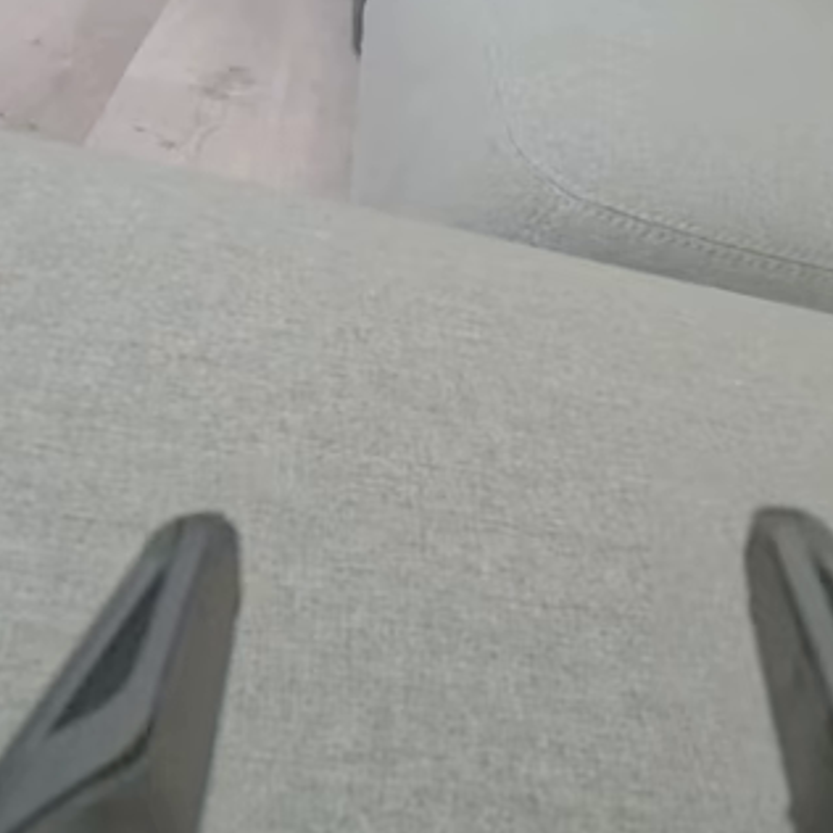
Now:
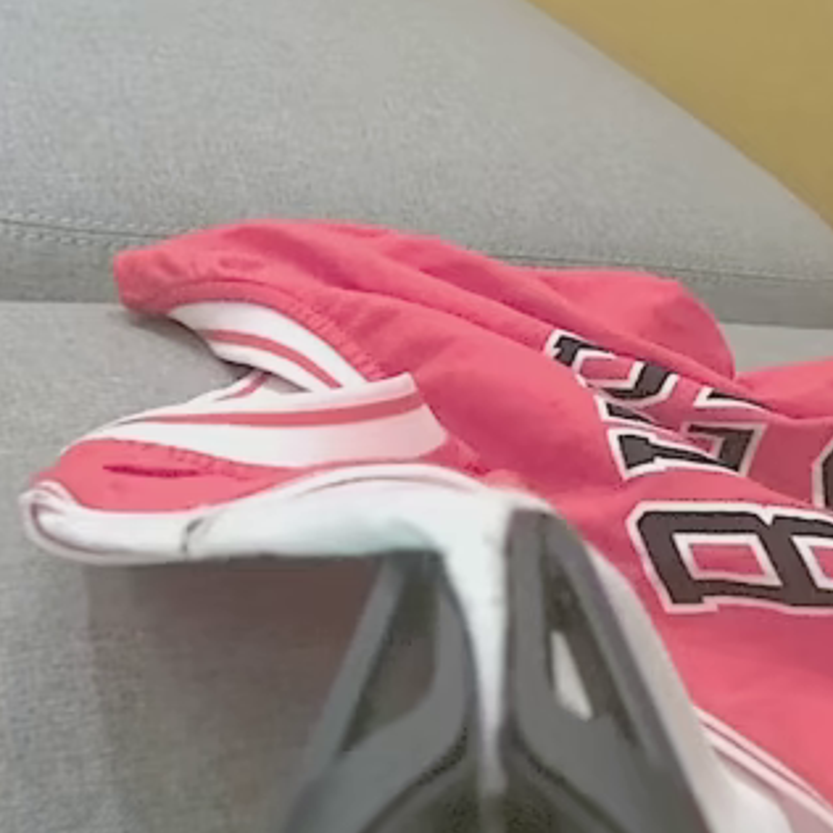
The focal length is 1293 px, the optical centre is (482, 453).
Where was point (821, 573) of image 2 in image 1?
moved
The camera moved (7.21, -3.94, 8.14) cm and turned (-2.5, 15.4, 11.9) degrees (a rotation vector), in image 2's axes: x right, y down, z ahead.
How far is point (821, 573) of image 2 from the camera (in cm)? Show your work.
Same point in image 1: it moved, so can't triangulate
Estimated depth: about 25.9 cm
